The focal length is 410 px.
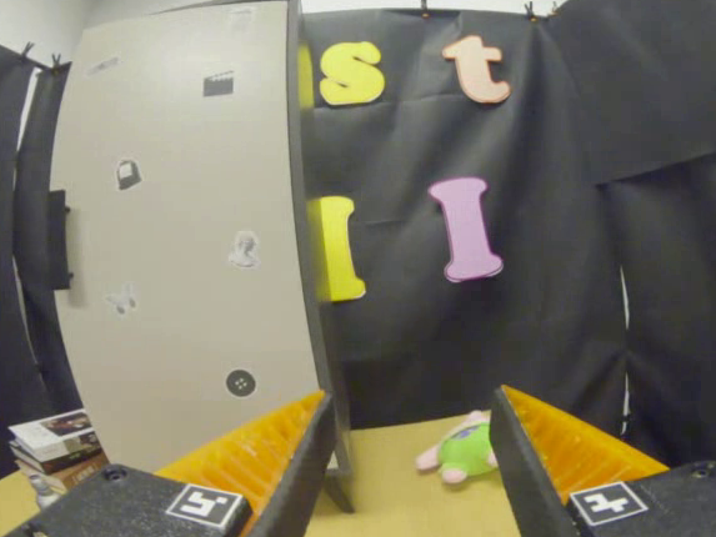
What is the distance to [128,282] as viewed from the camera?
0.470m

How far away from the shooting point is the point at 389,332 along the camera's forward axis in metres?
1.074

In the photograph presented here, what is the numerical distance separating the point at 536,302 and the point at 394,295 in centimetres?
40.0

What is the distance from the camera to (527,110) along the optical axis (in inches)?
40.19

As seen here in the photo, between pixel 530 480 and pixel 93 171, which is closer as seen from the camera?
pixel 530 480

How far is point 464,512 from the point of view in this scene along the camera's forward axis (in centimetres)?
53.6

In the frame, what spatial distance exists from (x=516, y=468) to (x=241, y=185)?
0.476 metres

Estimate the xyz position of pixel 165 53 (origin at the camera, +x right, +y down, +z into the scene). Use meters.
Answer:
(-0.299, -0.351, 0.465)

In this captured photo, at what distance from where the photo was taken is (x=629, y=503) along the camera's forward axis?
5.9 centimetres

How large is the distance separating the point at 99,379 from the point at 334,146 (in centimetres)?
92.4

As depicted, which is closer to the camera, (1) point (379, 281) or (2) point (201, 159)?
(2) point (201, 159)

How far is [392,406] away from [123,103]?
1029 millimetres

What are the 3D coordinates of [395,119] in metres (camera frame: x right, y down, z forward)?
(0.104, -0.500, 1.105)

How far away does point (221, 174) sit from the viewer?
1.595 ft

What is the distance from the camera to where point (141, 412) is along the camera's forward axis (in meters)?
0.482

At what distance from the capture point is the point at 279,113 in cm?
50.6

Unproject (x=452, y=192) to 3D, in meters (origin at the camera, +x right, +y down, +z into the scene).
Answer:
(0.257, -0.233, 1.048)

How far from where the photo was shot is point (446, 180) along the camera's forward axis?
1.068 metres

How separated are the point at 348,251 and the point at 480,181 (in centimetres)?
42.7

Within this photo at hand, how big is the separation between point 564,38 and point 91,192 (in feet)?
4.341

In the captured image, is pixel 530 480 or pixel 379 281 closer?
pixel 530 480

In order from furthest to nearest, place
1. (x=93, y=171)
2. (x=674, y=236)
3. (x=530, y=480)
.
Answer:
1. (x=674, y=236)
2. (x=93, y=171)
3. (x=530, y=480)

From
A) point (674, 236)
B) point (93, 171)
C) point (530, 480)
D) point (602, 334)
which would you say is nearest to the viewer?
point (530, 480)
